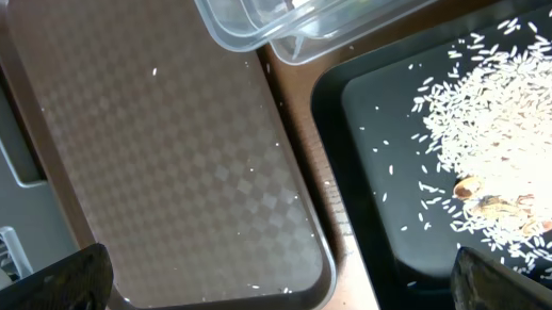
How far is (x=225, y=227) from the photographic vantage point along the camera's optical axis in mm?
315

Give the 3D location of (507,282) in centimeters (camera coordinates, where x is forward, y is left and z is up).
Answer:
(7.4, -5.0, -2.7)

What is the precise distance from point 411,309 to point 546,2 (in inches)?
8.16

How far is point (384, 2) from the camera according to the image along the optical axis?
0.694 ft

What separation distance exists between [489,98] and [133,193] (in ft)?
1.048

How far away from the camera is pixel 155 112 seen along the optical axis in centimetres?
31.6

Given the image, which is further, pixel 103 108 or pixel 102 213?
pixel 102 213

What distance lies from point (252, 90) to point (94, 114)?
185mm

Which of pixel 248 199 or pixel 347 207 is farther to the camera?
pixel 248 199

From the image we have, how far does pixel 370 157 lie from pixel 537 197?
102mm

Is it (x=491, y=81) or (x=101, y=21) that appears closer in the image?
(x=491, y=81)

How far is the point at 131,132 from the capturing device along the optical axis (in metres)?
0.334

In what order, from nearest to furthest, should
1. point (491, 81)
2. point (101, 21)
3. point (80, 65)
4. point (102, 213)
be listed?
point (491, 81)
point (101, 21)
point (80, 65)
point (102, 213)

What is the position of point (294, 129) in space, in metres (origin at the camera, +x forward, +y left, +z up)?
(0.263, -0.014, 0.019)

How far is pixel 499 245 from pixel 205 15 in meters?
0.226

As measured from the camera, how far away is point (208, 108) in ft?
0.952

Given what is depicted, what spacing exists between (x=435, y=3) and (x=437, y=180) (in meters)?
0.111

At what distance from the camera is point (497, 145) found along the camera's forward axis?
0.209 m

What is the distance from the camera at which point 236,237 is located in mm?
312

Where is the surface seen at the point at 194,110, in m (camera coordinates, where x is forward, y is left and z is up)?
(0.297, 0.070, 0.038)

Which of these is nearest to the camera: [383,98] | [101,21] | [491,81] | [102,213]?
[491,81]

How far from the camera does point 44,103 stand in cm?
37.9

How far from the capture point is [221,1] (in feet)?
0.539
